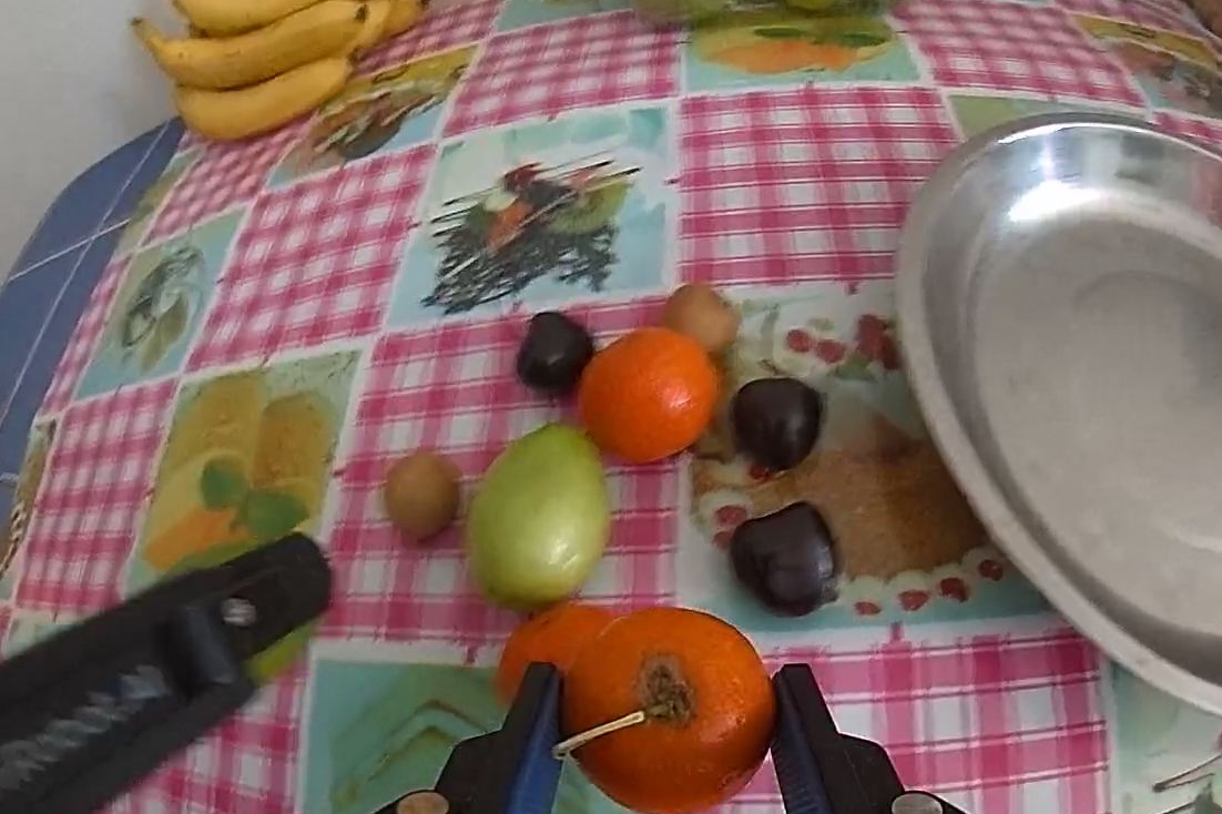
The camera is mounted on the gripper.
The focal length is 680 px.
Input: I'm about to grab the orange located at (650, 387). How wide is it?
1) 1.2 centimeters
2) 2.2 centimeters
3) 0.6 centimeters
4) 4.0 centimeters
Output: 4)
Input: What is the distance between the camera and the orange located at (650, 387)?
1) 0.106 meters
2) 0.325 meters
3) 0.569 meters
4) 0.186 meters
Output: 4)
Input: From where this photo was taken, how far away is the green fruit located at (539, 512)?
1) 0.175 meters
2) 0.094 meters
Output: 1)
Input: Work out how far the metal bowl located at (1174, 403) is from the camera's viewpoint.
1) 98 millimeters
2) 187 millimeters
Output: 2)
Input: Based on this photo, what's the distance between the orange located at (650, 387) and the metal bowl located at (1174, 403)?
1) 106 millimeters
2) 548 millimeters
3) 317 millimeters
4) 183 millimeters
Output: 4)
